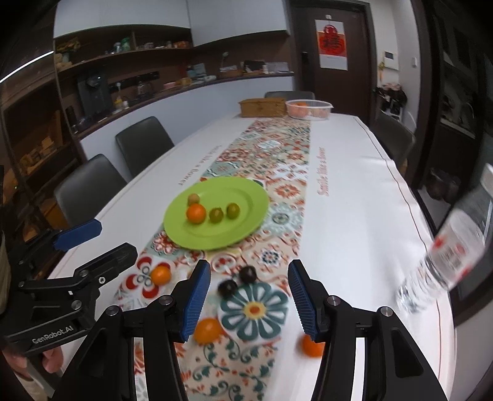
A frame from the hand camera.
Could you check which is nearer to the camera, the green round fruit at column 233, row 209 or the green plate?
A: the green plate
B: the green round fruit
B
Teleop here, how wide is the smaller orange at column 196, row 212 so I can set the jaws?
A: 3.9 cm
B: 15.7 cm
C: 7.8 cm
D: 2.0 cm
A
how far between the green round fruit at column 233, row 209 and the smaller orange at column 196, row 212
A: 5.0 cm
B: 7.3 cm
B
